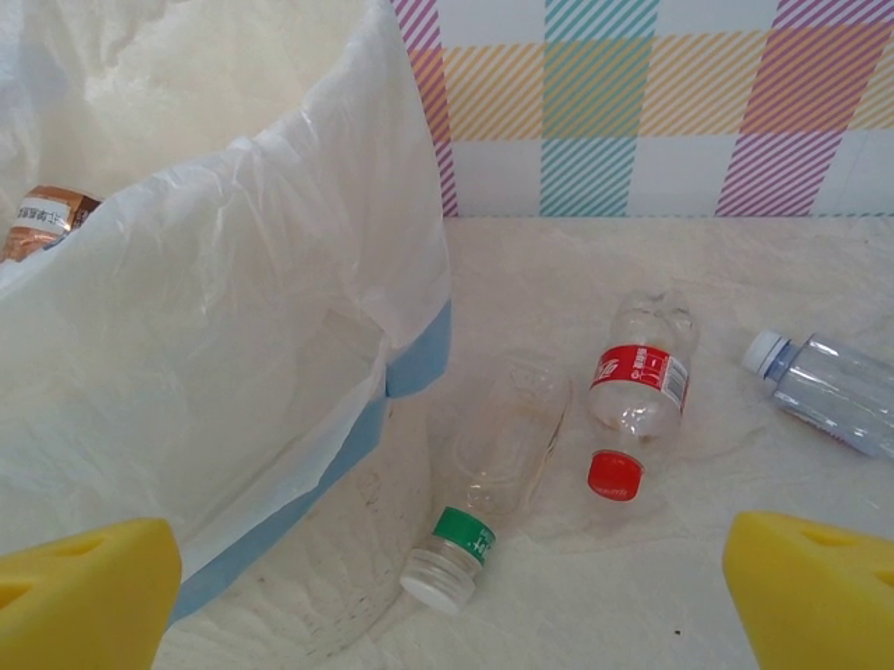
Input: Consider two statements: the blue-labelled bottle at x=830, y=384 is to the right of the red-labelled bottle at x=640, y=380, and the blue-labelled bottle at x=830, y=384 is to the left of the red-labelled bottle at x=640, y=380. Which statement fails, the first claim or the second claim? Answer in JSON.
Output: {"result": "the second claim"}
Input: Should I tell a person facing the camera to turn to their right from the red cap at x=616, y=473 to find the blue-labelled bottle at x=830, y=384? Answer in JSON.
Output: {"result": "no"}
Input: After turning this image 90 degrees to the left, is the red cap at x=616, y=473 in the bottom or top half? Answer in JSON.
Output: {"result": "top"}
